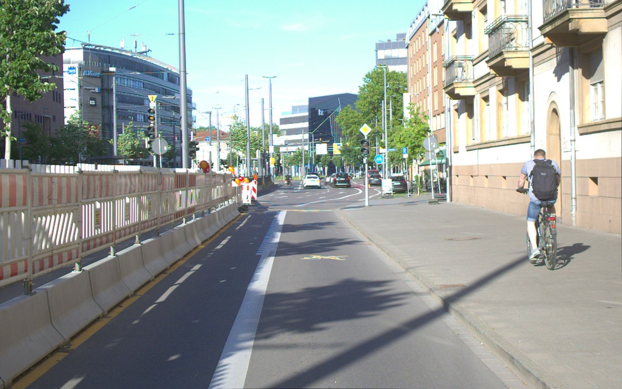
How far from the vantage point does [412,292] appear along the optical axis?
1450 cm

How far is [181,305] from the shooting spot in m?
12.9

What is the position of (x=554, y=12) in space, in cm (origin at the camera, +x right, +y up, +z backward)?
(573, 412, -2586)

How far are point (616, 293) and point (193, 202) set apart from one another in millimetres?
10827

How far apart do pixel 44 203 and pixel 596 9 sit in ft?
53.4

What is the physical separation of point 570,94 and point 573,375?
20.5m

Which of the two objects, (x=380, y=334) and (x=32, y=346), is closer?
(x=32, y=346)

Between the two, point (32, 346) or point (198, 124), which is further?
point (198, 124)

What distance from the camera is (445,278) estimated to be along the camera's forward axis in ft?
51.4

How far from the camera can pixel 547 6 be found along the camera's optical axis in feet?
99.2

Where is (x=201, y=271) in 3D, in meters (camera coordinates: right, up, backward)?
(-1.68, -1.27, -17.44)

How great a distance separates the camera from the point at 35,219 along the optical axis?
927cm

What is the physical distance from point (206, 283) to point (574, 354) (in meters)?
7.47

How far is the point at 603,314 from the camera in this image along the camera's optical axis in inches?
439

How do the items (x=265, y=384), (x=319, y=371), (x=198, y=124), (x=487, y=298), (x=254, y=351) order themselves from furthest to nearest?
(x=198, y=124), (x=487, y=298), (x=254, y=351), (x=319, y=371), (x=265, y=384)

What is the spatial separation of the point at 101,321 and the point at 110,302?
81cm

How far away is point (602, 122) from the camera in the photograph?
25.6 m

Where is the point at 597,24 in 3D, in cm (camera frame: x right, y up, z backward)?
(603, 346, -2322)

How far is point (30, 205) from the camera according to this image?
29.8ft

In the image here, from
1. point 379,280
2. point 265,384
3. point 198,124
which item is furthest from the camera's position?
point 198,124

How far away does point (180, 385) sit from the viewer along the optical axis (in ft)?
27.0

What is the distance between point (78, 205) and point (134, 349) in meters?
1.97

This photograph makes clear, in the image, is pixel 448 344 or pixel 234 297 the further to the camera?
pixel 234 297
